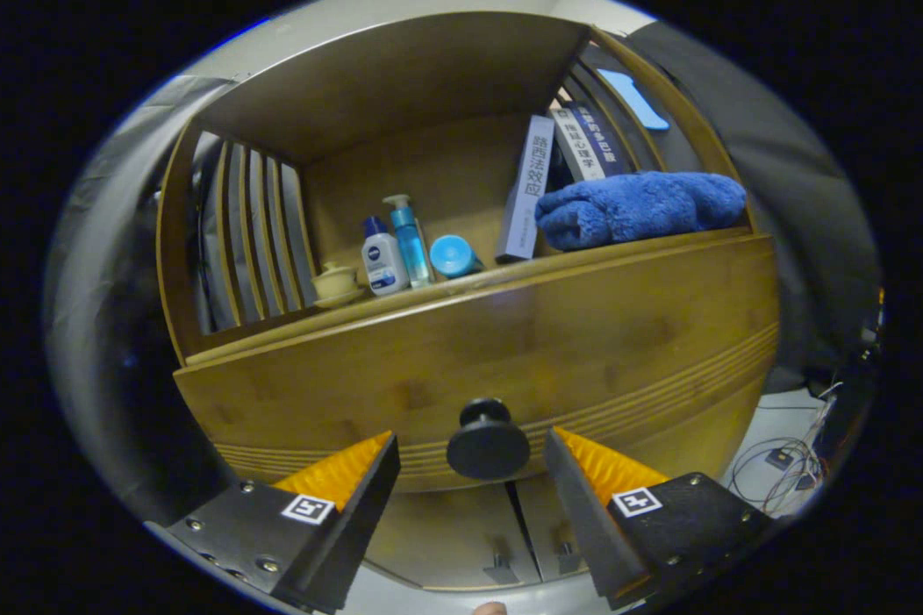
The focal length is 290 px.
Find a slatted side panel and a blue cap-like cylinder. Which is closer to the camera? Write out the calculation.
Slatted side panel: at (254, 237), depth ≈ 31.6 cm
Blue cap-like cylinder: at (453, 256), depth ≈ 21.1 cm
Comparison: 21.1 < 31.6
Closer: blue cap-like cylinder
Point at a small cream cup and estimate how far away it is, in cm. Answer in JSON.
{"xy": [334, 283], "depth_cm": 41.8}
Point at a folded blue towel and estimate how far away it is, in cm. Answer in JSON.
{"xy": [636, 209], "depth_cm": 15.2}
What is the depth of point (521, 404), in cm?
15.9
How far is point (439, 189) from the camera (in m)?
0.48
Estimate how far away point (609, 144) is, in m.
0.29
